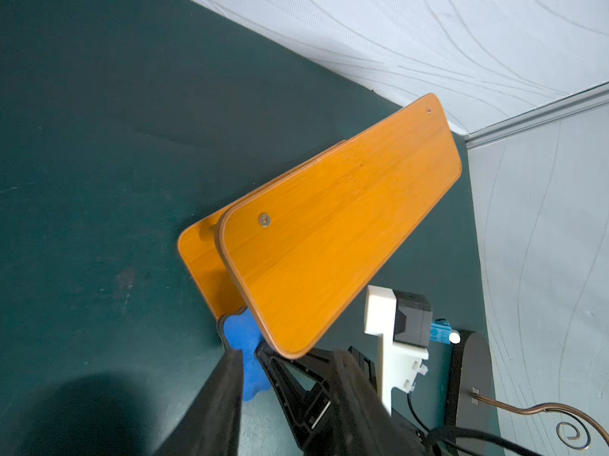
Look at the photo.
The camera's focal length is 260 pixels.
- Guess how far the spot at pixel (439, 152) is from the lens. No need to be exact. Say it as you would aloud.
- Twenty-seven centimetres.
- Give an estimate of the distance between the spot at pixel (76, 269) and the spot at pixel (439, 152). No need to be exact. Say it as you would aloud.
- Thirty-five centimetres.
- Distance between the spot at pixel (288, 89) and the spot at pixel (555, 160) please
No need to be exact. Say it as you would aloud.
- Fifty-six centimetres.
- From the camera's point of view, is the spot at pixel (555, 160) more than 100 centimetres away? (Y/N)
- N.
